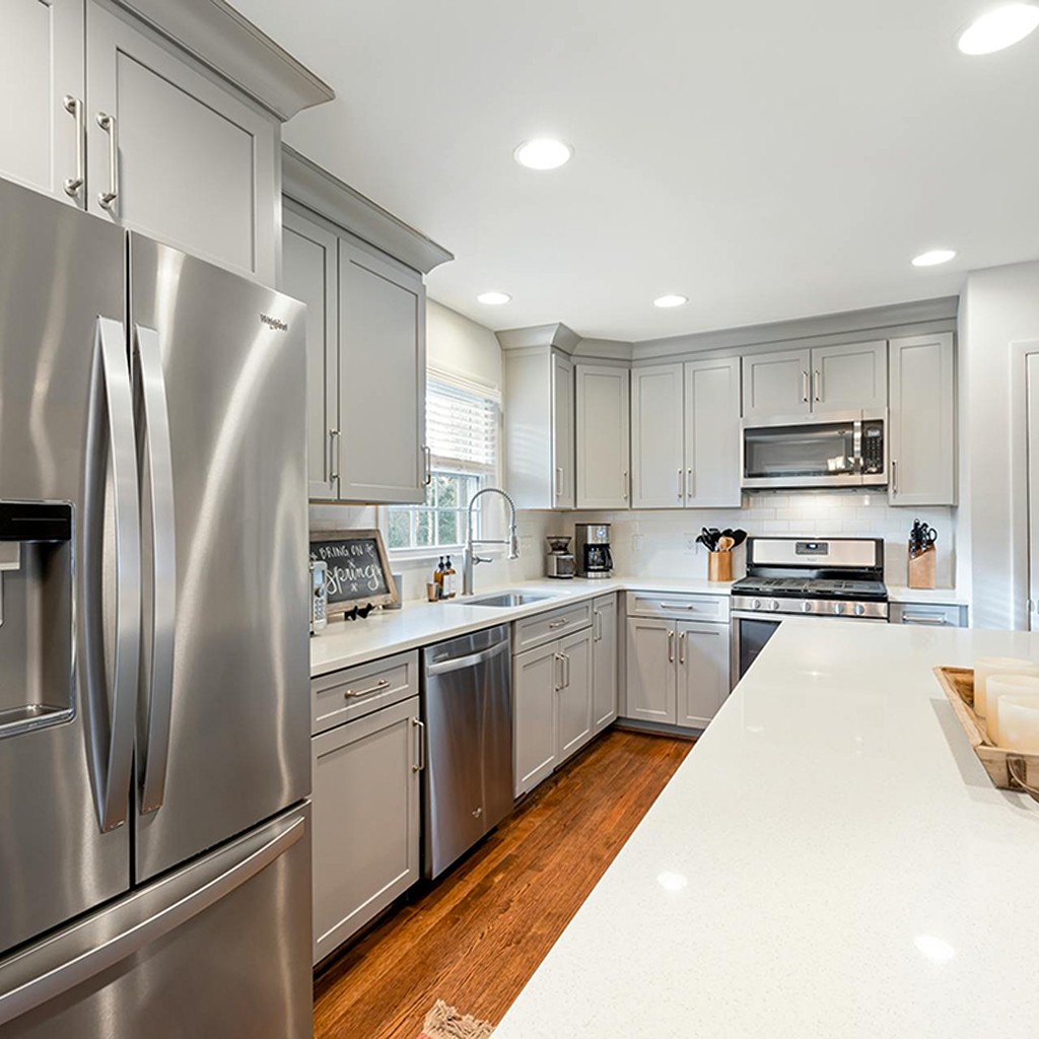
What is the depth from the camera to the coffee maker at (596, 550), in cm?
459.0
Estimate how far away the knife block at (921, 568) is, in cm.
377.9
